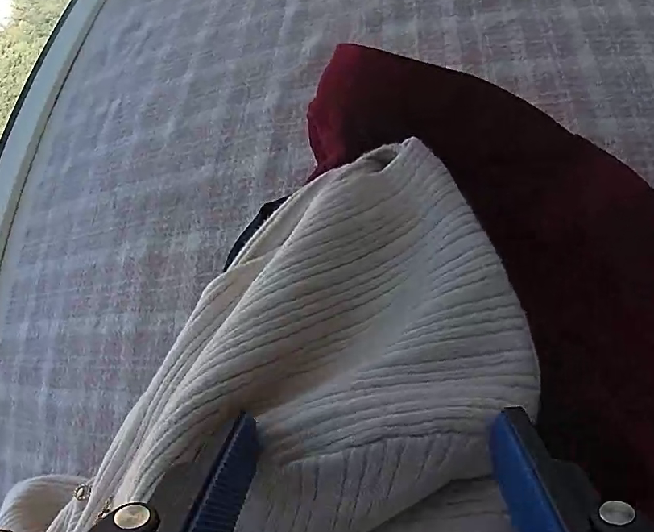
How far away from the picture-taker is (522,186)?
214 mm

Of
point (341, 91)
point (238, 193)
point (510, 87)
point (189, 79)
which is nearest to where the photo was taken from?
point (341, 91)

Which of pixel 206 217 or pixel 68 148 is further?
pixel 68 148

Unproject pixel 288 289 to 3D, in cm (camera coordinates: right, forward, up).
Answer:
(-1.2, 15.7, -0.7)

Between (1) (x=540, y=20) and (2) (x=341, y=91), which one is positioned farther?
(1) (x=540, y=20)

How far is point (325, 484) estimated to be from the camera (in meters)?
0.124

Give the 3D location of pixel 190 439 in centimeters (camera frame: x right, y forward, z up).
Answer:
(-3.8, 12.7, -4.7)

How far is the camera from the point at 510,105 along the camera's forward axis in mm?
204

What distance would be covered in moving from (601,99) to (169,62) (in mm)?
339

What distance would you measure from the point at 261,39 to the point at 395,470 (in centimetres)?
33.6

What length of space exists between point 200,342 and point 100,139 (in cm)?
30.2

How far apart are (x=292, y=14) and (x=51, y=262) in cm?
27.0

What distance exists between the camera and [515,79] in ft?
0.857

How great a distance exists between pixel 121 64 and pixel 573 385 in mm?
457

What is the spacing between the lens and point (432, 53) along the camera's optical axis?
0.290 m

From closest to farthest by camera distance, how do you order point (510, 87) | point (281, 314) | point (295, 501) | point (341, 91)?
point (295, 501) → point (281, 314) → point (341, 91) → point (510, 87)

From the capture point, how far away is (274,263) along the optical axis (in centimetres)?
16.6

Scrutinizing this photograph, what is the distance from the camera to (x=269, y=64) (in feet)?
1.116

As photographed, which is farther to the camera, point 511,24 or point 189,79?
point 189,79

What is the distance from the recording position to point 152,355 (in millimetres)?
280

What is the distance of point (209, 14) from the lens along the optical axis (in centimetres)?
39.9

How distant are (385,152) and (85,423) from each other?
0.813 ft

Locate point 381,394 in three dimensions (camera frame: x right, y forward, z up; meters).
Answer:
(0.015, 0.134, -0.036)
